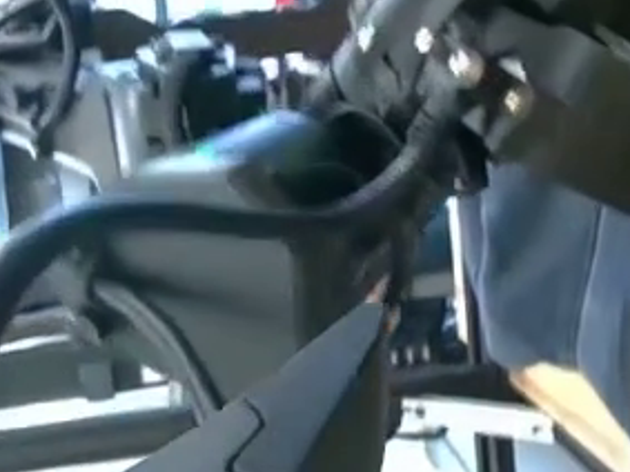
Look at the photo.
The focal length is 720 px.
Depth comparison of the point at column 366, row 279 and the point at column 87, row 453: the farther is the point at column 87, row 453.
In terms of distance to the camera, between the point at column 395, row 154 and the point at column 493, row 401 the larger belongs to the point at column 493, row 401.
The depth at the point at column 375, row 428 is 9.2cm.
In the comparison between the point at column 159, row 141 and the point at column 54, row 433, the closer to the camera is the point at column 159, row 141.
The point at column 159, row 141 and the point at column 54, row 433 are 47.7cm apart.
Taking depth into account, the point at column 366, row 279 and the point at column 87, row 453 are 54.6cm apart.
